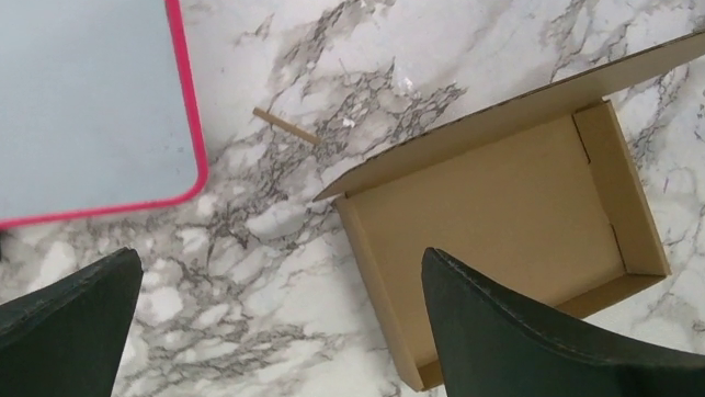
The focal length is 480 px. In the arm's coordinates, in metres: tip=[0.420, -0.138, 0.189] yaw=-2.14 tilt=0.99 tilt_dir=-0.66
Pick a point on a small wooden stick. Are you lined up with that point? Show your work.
Small wooden stick: at (261, 114)
Where the gripper would land if lowered vertically: (254, 256)
Gap right in the picture ≈ 0.003 m
Gap up in the picture ≈ 0.094 m
Picture right, in the arm's axes = (cos(yaw), sin(yaw)) = (cos(-2.14), sin(-2.14)) = (-0.539, -0.842)
Picture up, in the arm's axes = (-sin(yaw), cos(yaw)) = (0.842, -0.539)
Move = gap right × picture right + gap up × picture up = 0.003 × (-0.539, -0.842) + 0.094 × (0.842, -0.539) = (0.078, -0.053) m
Goal = tip + move = (0.420, -0.138) + (0.078, -0.053) = (0.498, -0.191) m
Length of the move = √(0.078² + (-0.053)²) = 0.094 m
Lined up (within 0.02 m)? 0.094 ≥ 0.02, so no
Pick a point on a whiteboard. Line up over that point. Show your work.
Whiteboard: at (15, 112)
Where the gripper would land if lowered vertically: (254, 256)
Gap right in the picture ≈ -0.116 m
Gap up in the picture ≈ 0.067 m
Picture right, in the arm's axes = (cos(yaw), sin(yaw)) = (cos(-2.14), sin(-2.14)) = (-0.539, -0.842)
Picture up, in the arm's axes = (-sin(yaw), cos(yaw)) = (0.842, -0.539)
Move = gap right × picture right + gap up × picture up = -0.116 × (-0.539, -0.842) + 0.067 × (0.842, -0.539) = (0.119, 0.062) m
Goal = tip + move = (0.420, -0.138) + (0.119, 0.062) = (0.539, -0.076) m
Length of the move = √(0.119² + 0.062²) = 0.134 m
Lined up before moving (within 0.02 m)? 0.134 ≥ 0.02, so no
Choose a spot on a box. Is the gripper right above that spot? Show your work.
Box: at (509, 189)
Where the gripper would land if lowered vertically: (254, 256)
Gap right in the picture ≈ 0.183 m
Gap up in the picture ≈ 0.047 m
Picture right, in the arm's axes = (cos(yaw), sin(yaw)) = (cos(-2.14), sin(-2.14)) = (-0.539, -0.842)
Picture up, in the arm's axes = (-sin(yaw), cos(yaw)) = (0.842, -0.539)
Move = gap right × picture right + gap up × picture up = 0.183 × (-0.539, -0.842) + 0.047 × (0.842, -0.539) = (-0.059, -0.179) m
Goal = tip + move = (0.420, -0.138) + (-0.059, -0.179) = (0.361, -0.317) m
Length of the move = √((-0.059)² + (-0.179)²) = 0.188 m
Lined up (within 0.02 m)? 0.188 ≥ 0.02, so no
